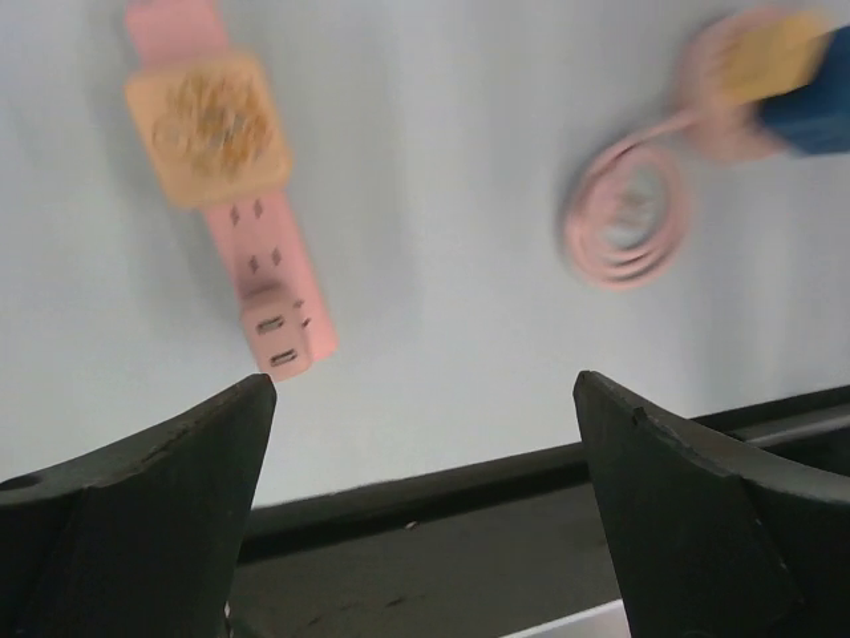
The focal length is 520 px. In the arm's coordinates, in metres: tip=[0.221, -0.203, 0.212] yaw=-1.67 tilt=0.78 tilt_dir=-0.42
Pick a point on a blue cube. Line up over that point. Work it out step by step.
Blue cube: pixel (810, 116)
Going straight down, the gripper lands at: (336, 308)
Error right in the image ≈ 0.293 m
Error up in the image ≈ 0.118 m
Image right, in the arm's axes = (cos(yaw), sin(yaw)) = (cos(-1.67), sin(-1.67)) = (-0.099, -0.995)
Image up, in the arm's axes = (-sin(yaw), cos(yaw)) = (0.995, -0.099)
Move = error right * image right + error up * image up = 0.293 * (-0.099, -0.995) + 0.118 * (0.995, -0.099) = (0.088, -0.303) m
New position = tip + move = (0.221, -0.203) + (0.088, -0.303) = (0.309, -0.506) m
Distance to move = sqrt(0.088^2 + (-0.303)^2) = 0.316 m
Lined up before moving (within 0.02 m)? 0.316 >= 0.02, so no
